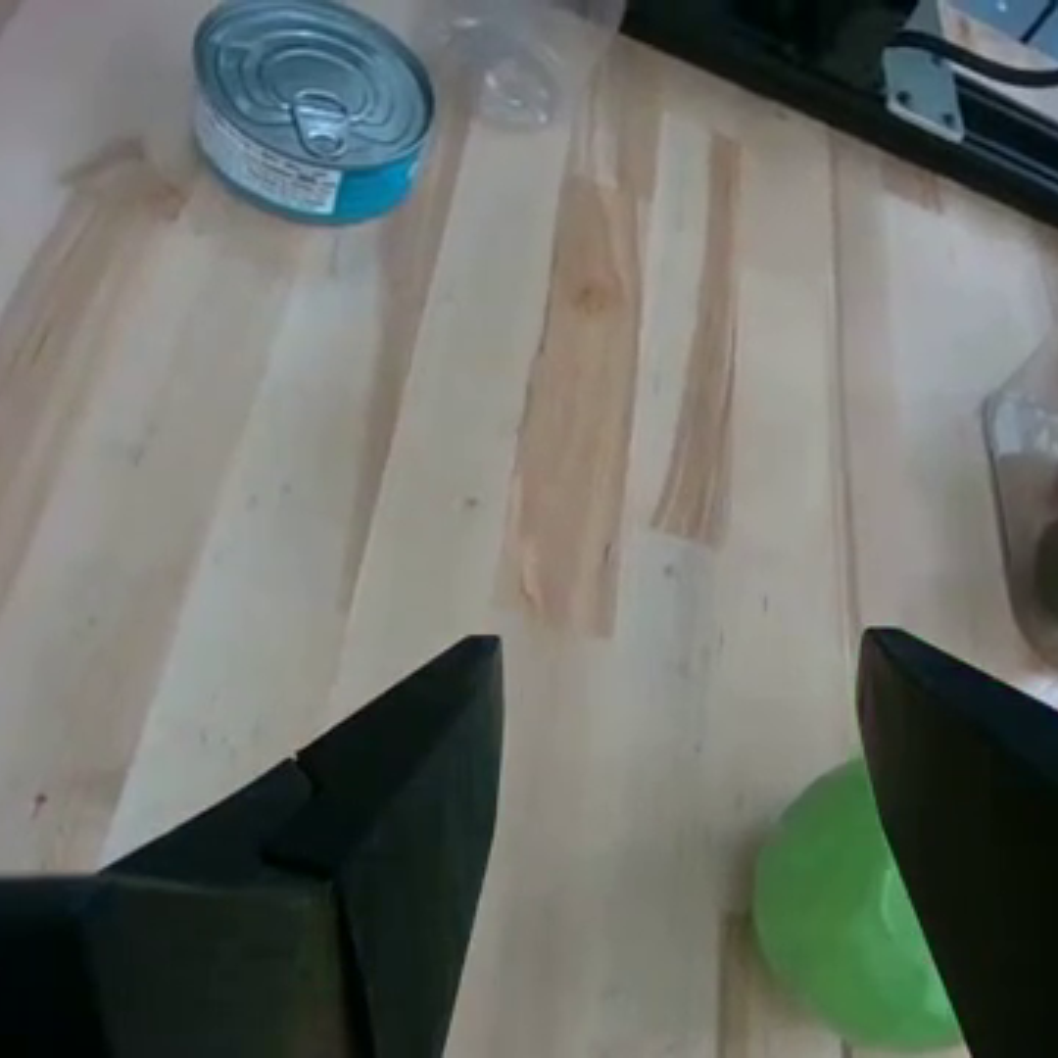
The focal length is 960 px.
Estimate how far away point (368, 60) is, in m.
0.359
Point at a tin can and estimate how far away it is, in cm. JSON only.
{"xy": [312, 107], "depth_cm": 33.9}
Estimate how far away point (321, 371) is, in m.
0.329
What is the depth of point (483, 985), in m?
0.262
